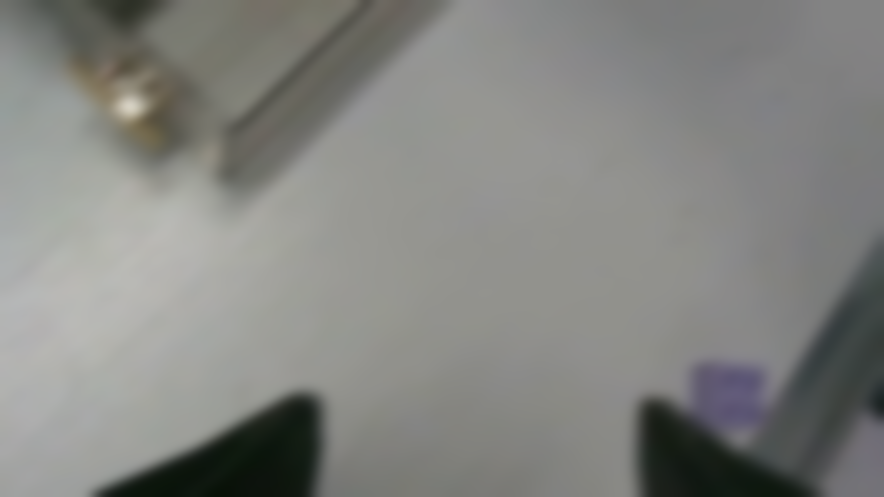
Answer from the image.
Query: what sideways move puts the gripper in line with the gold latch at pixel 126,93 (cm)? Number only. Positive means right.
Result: -12.4
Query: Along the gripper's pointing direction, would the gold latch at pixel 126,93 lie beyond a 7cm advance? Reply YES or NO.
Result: YES
